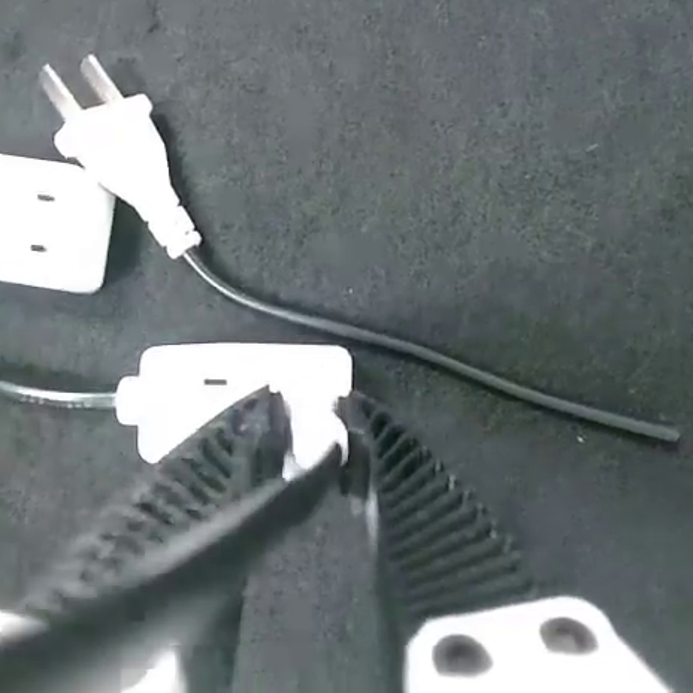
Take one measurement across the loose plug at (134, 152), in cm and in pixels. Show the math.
Actual size ≈ 2.0 cm
Endpoints: (85, 171), (164, 142)
Size in the image = √((164 - 85)² + (171 - 142)²) = 84 px
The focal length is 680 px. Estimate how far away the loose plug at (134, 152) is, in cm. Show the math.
Depth = focal length × actual size / size in the image = 680 × 2.0 / 84 = 16.2 cm
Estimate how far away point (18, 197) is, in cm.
16.1
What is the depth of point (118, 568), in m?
0.086
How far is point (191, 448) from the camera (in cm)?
11.1
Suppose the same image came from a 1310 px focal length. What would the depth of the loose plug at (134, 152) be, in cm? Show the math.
Depth = focal length × actual size / size in the image = 1310 × 2.0 / 84 = 31.2 cm
